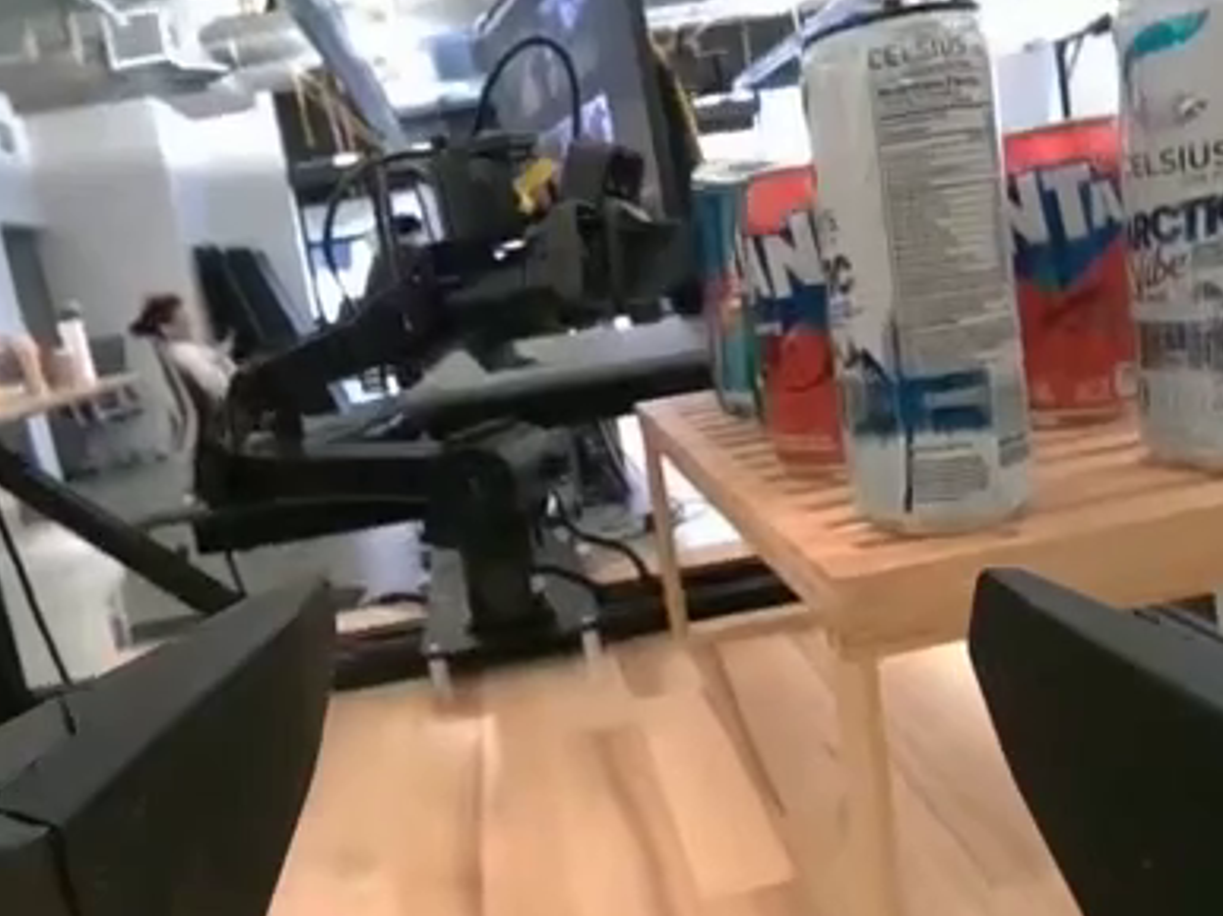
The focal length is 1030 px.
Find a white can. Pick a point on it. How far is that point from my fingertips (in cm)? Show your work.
Where the fingertips would meet: at (666, 605), depth ≈ 10.9 cm
White can: at (898, 74), depth ≈ 29.4 cm
Ahead = object depth - fingertip depth = 29.4 - 10.9 = 18.5 cm
Right of the fingertips ≈ 8.5 cm
Down from the fingertips ≈ -12.1 cm
Total distance = √(ahead² + right² + down²) = √(18.5² + 8.5² + (-12.1)²) = 23.7 cm
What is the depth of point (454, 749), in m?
0.599
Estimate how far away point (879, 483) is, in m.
0.324
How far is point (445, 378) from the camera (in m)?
1.237
